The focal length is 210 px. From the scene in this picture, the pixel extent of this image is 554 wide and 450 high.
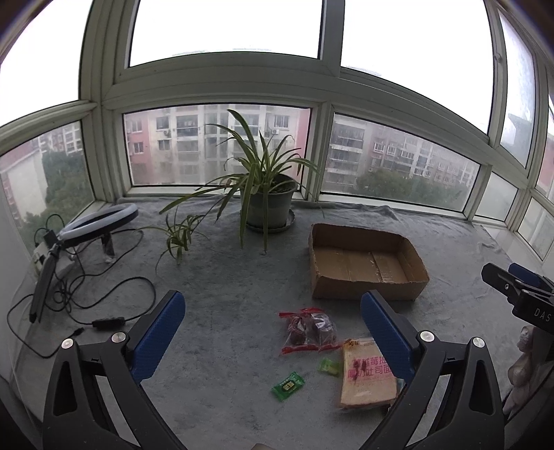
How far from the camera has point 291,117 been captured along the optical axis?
1.914ft

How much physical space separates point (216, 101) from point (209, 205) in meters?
0.32

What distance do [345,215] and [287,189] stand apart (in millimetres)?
226

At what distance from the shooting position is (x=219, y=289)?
15.11 inches

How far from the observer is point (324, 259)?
1.535 ft

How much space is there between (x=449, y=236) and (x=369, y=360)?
2.267 feet

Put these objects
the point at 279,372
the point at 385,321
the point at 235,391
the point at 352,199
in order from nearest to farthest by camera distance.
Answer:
the point at 385,321, the point at 235,391, the point at 279,372, the point at 352,199

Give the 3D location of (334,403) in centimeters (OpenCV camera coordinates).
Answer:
(8.9, 24.8, 21.9)

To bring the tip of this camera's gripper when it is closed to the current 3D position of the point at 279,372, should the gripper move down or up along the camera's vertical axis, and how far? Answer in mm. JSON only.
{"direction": "down", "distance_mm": 175}

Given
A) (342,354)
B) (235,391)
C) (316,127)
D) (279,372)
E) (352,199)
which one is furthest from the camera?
(352,199)

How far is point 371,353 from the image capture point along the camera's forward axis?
244mm

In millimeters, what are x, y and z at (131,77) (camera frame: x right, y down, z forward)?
(-428, -463, 411)

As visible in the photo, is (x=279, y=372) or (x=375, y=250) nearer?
(x=279, y=372)

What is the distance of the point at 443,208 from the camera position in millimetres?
775

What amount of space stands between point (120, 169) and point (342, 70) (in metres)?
0.80

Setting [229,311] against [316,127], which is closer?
[229,311]

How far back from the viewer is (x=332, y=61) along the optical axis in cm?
43.2

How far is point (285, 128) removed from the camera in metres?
0.61

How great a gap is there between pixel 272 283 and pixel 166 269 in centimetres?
22.6

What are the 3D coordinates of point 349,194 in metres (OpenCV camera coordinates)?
(0.283, -0.131, 0.740)

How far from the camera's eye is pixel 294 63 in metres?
0.44

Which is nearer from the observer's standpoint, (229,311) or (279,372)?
(279,372)

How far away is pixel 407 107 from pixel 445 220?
0.56 metres

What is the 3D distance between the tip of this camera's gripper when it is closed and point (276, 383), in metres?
0.22

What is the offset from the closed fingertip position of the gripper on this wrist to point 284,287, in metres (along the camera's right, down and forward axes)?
(0.023, 0.078, 0.273)

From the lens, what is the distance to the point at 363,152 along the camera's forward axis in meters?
0.65

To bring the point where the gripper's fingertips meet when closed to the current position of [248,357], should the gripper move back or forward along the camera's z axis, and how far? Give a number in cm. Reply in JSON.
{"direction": "forward", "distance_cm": 14.9}
